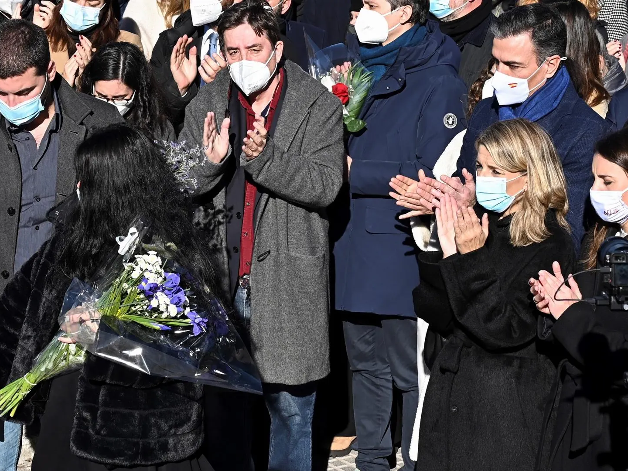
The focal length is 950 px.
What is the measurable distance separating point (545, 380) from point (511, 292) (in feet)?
1.32

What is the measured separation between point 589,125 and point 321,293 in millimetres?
1613

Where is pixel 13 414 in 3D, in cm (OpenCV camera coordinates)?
(-127, 76, 398)

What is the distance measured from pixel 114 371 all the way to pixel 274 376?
4.74 ft

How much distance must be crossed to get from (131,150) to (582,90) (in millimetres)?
2637

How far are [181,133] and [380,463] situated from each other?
223 cm

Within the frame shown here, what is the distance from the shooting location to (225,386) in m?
3.64

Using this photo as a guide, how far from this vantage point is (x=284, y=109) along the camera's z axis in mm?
4975

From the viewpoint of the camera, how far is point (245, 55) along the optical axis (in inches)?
197

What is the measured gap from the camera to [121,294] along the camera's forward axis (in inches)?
142

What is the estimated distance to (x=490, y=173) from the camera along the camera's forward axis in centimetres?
425

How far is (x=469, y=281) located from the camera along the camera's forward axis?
13.3ft

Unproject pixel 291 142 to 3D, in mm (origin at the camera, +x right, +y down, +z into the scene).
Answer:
(-120, -487, 4940)

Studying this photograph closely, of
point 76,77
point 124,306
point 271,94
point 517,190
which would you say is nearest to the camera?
point 124,306

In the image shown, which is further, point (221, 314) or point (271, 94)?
point (271, 94)

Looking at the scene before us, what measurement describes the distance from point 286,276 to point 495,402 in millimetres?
1389

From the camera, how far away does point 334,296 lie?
591 centimetres

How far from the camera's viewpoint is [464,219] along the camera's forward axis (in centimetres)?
421

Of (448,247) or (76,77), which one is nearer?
(448,247)

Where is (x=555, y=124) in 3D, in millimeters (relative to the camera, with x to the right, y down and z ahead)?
(1195, -550, 4703)

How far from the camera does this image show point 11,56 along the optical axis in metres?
4.62

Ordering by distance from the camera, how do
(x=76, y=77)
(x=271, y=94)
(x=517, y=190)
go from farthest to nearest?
(x=76, y=77) → (x=271, y=94) → (x=517, y=190)

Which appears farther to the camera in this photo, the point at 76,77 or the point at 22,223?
the point at 76,77
